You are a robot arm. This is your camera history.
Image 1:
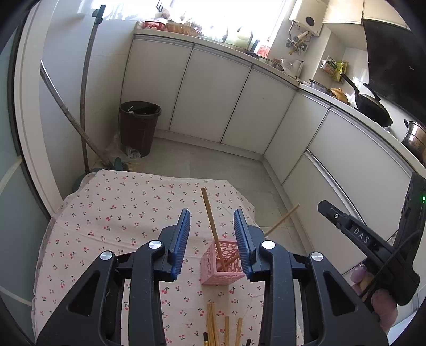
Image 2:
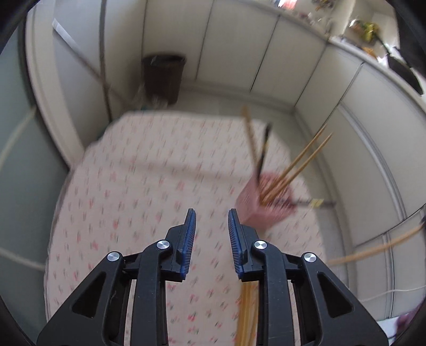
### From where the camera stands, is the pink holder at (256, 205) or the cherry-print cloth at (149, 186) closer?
The pink holder, by the look of it.

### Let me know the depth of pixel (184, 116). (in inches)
Depth: 18.3 in.

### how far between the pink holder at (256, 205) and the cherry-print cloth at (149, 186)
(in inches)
8.4 in or so.

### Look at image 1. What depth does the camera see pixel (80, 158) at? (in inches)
Roughly 23.1 in.

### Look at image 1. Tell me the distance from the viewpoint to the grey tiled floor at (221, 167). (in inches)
46.0 in, roughly.

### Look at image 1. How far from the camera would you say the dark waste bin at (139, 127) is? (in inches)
Roughly 31.7 in from the viewpoint.

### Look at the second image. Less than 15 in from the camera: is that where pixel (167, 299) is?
yes

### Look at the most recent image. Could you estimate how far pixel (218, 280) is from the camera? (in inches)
9.6 in.

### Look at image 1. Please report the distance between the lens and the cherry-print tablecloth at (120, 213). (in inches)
I'd say 14.2 in.

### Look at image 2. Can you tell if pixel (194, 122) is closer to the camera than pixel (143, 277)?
no

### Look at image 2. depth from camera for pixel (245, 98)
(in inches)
That's 44.7 in.

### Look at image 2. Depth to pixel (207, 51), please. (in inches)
32.7 in.

